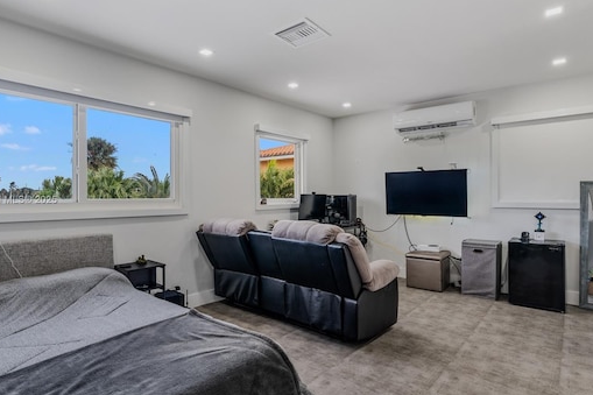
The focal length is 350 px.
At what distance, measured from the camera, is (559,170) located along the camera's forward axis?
4298 mm

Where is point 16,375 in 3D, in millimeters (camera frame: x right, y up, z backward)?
(-1128, -718, -1333)

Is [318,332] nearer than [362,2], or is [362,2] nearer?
[362,2]

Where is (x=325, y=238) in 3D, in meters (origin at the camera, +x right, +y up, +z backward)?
(0.23, -0.33, -2.80)

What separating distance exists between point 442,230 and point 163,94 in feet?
13.7

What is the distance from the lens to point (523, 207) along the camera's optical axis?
448cm

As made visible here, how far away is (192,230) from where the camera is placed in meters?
3.94

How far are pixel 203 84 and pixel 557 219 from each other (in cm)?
455

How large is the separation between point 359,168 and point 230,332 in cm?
463

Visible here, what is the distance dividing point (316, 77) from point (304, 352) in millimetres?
2960

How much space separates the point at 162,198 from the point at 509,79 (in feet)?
14.3

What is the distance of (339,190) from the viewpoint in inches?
246

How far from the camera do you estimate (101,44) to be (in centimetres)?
312

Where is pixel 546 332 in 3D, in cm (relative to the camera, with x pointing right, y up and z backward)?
(231, -125, -329)

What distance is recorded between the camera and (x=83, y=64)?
307 cm

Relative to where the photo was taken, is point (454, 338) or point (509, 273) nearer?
point (454, 338)

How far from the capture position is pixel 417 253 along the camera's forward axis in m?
5.00

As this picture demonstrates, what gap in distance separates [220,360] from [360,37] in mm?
2812

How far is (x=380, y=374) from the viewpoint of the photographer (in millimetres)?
2460

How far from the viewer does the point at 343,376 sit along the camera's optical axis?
7.94 feet

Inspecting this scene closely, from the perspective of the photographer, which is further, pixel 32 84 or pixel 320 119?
pixel 320 119

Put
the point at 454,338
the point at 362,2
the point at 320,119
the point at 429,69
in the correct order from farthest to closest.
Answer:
the point at 320,119 > the point at 429,69 > the point at 454,338 > the point at 362,2

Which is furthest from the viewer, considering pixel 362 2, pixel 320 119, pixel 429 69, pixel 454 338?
pixel 320 119
